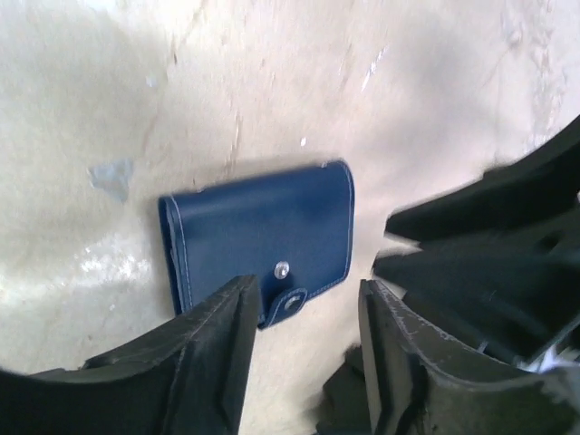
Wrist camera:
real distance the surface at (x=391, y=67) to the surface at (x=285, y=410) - 0.244 m
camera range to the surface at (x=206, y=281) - 0.183 m
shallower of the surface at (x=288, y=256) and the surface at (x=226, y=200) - the surface at (x=226, y=200)
